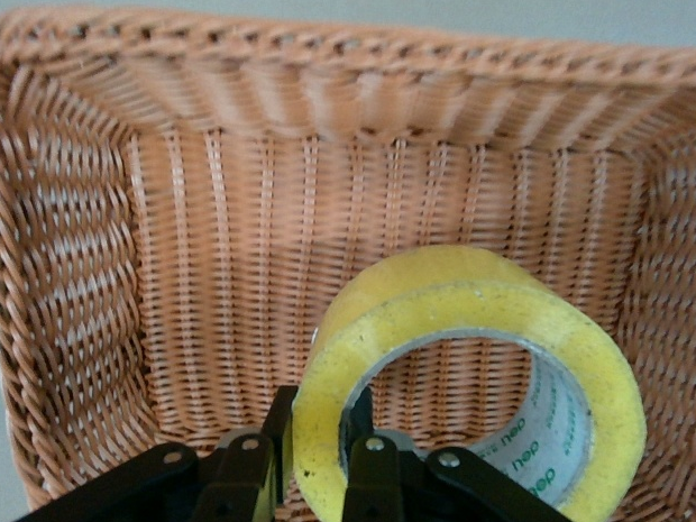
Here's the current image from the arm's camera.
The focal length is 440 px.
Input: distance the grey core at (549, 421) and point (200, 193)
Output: 0.192 m
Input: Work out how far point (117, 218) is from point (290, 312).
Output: 0.103 m
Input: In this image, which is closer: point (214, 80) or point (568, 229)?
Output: point (214, 80)
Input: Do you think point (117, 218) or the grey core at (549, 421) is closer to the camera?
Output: the grey core at (549, 421)
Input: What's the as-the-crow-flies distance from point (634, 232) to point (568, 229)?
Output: 0.039 m
